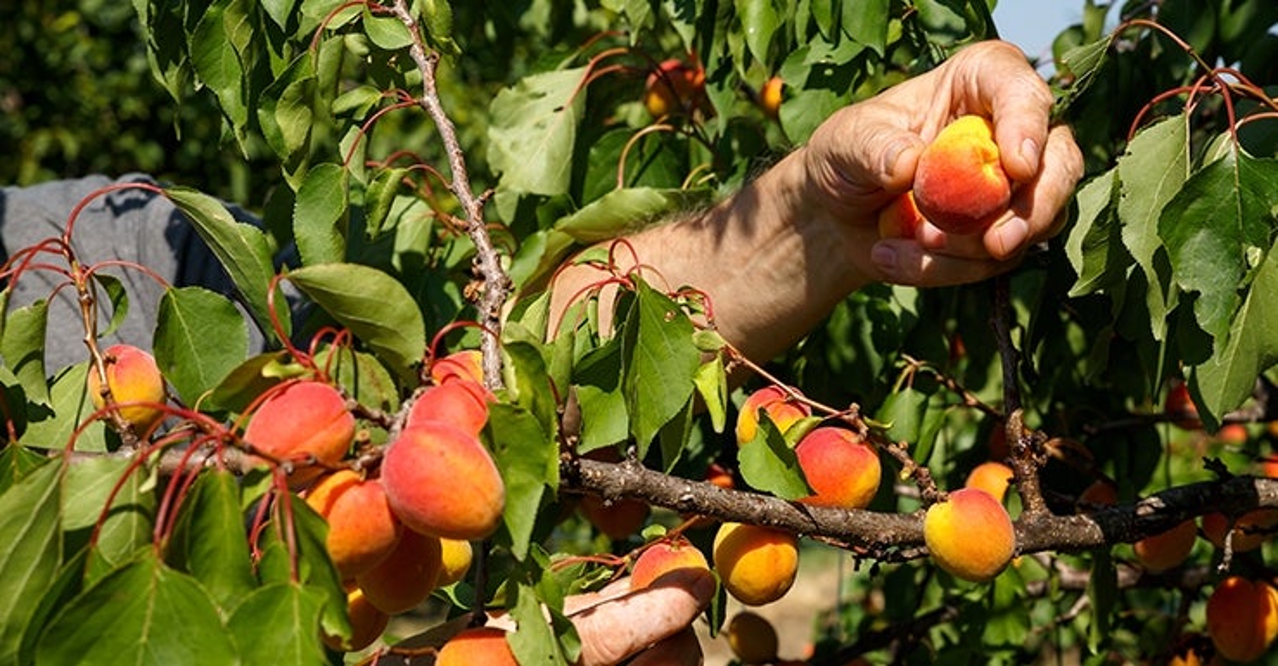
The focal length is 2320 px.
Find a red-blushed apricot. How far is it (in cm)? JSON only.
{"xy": [443, 481], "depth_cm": 84.4}
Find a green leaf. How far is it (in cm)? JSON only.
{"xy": [1147, 201], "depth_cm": 100.2}
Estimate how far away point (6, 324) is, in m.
1.002
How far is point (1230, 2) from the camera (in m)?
1.323
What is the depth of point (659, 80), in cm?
147.5
